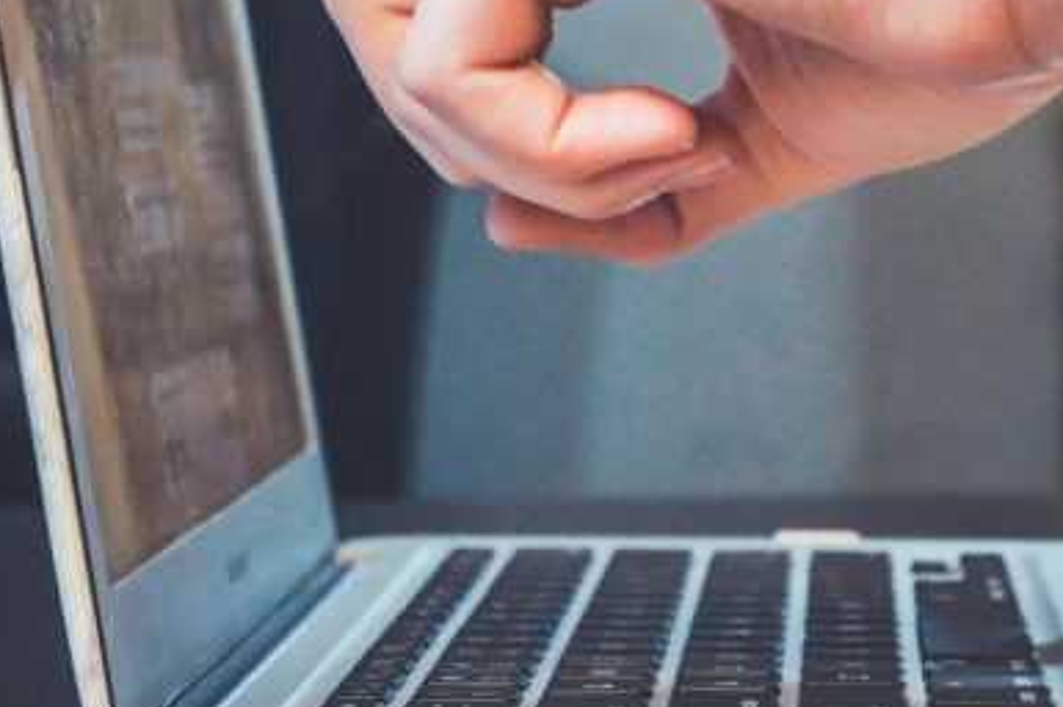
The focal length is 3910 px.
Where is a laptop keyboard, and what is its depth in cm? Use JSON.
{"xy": [708, 653], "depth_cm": 55.3}
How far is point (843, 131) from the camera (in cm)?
57.9
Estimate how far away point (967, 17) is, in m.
0.506
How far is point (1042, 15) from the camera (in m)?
0.508
